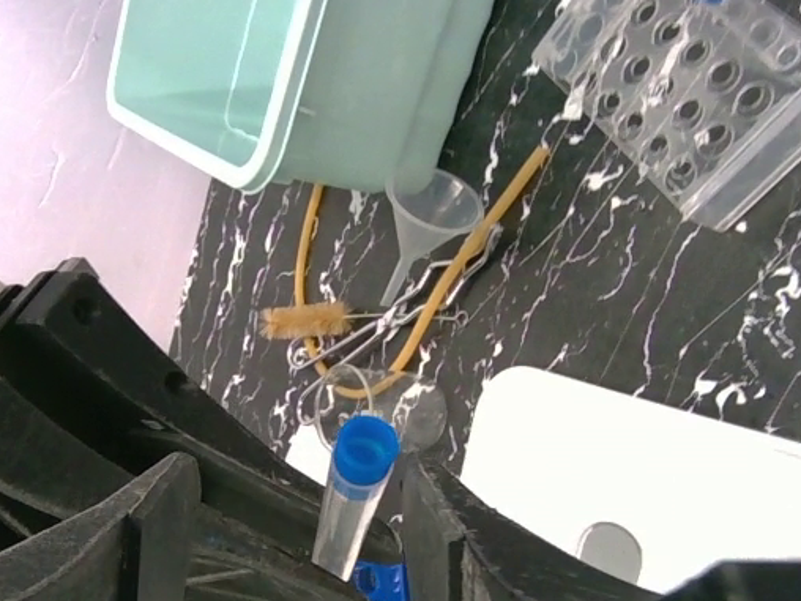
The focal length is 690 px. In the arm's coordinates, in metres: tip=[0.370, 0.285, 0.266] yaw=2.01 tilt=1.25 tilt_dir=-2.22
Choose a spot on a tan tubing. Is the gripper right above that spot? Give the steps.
Tan tubing: at (491, 213)
Where the gripper would land: (757, 467)
Offset right in the picture ~ -0.134 m
Offset up in the picture ~ 0.154 m
Picture right, in the arm's axes = (cos(yaw), sin(yaw)) = (cos(2.01), sin(2.01)) = (-0.425, 0.905)
Picture up, in the arm's axes = (-sin(yaw), cos(yaw)) = (-0.905, -0.425)
Move = offset right * picture right + offset up * picture up = -0.134 * (-0.425, 0.905) + 0.154 * (-0.905, -0.425) = (-0.082, -0.187) m
Goal = tip + move = (0.370, 0.285) + (-0.082, -0.187) = (0.288, 0.098) m
Length of the move = sqrt((-0.082)**2 + (-0.187)**2) = 0.204 m
Lined up (within 0.02 m)? 0.204 >= 0.02, so no
